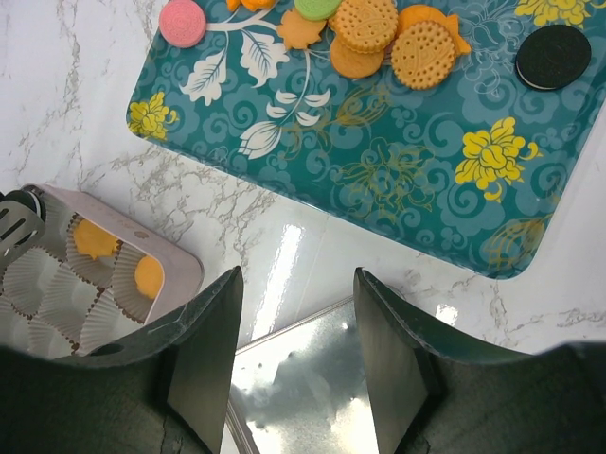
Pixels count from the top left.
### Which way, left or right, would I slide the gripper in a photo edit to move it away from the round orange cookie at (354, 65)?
Left

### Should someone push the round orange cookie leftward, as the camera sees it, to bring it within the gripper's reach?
Yes

